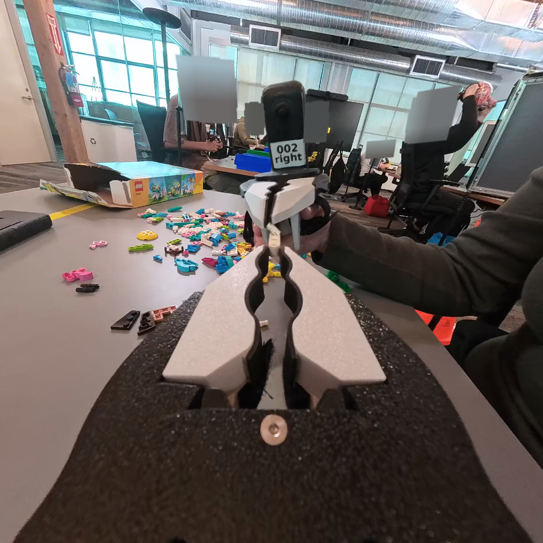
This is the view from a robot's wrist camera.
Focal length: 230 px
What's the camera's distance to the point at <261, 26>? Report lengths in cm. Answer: 483.1 centimeters
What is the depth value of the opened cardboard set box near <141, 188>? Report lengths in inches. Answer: 19.5 inches
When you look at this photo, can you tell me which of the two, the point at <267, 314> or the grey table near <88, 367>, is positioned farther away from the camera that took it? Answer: the point at <267, 314>
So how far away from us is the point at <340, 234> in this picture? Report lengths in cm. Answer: 31.4 centimeters
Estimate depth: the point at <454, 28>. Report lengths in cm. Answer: 384.2 centimeters
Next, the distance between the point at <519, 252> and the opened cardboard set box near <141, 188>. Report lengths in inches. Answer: 25.3 inches
